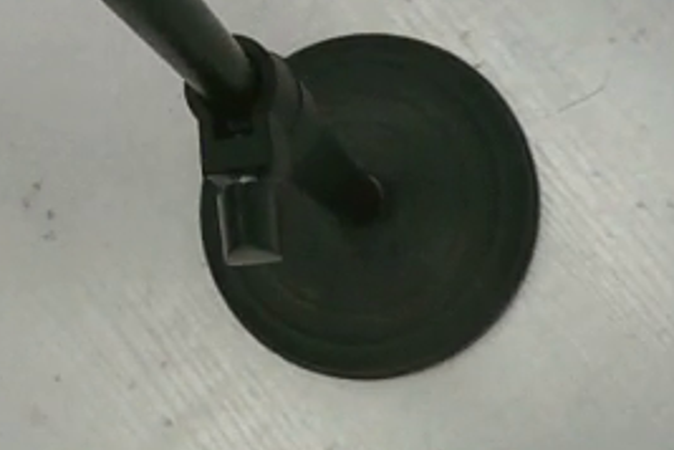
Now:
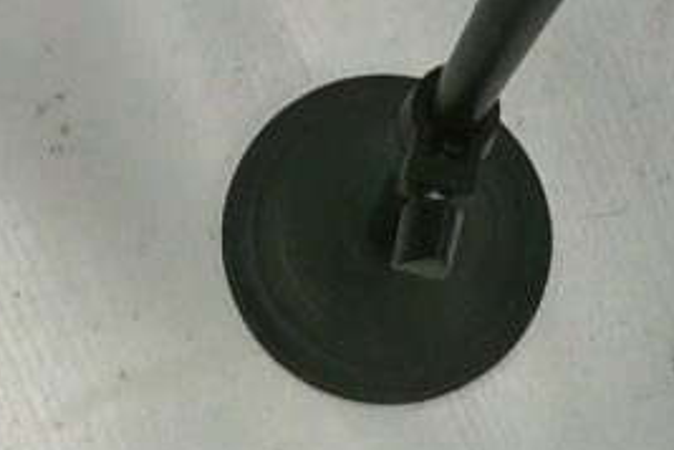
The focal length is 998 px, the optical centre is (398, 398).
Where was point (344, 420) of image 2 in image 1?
[381, 401]
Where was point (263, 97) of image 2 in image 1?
hidden
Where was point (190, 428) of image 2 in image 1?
out of view
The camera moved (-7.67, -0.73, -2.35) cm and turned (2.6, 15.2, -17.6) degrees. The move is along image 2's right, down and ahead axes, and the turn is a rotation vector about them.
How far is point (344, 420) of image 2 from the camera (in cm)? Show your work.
Match in image 1: (381, 401)
Lens distortion: small
With the camera's turn undone = (381, 401) rotated by (-2.6, -15.2, 17.6) degrees = (105, 400)
Disparity in x = 105 - 344 = -239 px
Pixels from centre = 105 - 398 = -293 px
Depth = (focal length * move right - pixels from centre * move ahead) / disparity = (998 * (-7.67) - (-293) * (-2.35)) / (-239) = (-7654.66 - 688.55) / (-239) = -8343.21 / (-239) = 34.9 cm
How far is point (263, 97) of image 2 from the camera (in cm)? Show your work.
Match in image 1: hidden, so can't triangulate
Depth ~ 35.4 cm
